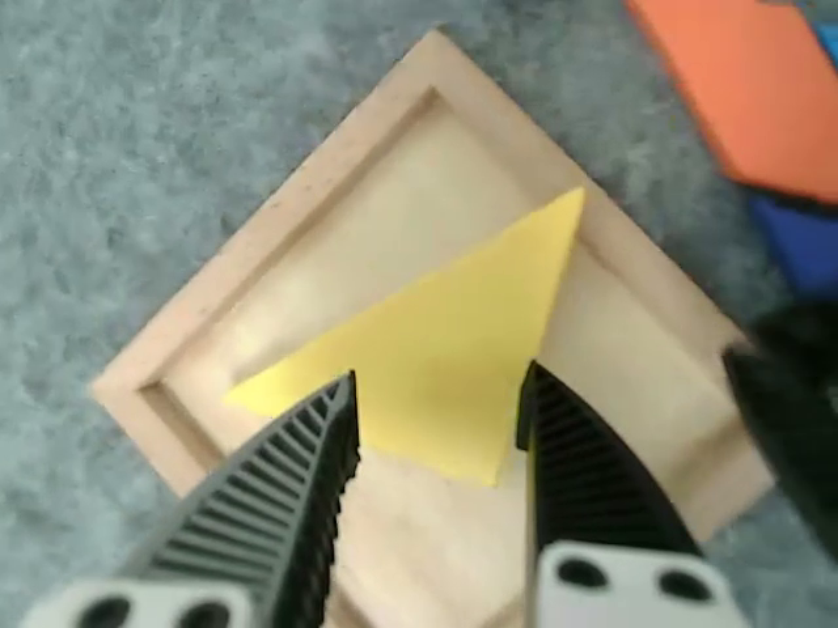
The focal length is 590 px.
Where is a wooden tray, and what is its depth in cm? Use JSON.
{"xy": [437, 162], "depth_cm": 14.3}
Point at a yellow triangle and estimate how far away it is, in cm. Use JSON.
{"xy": [440, 353], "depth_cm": 13.4}
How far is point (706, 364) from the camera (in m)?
0.13
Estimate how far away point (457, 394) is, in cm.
13.4
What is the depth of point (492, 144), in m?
0.14
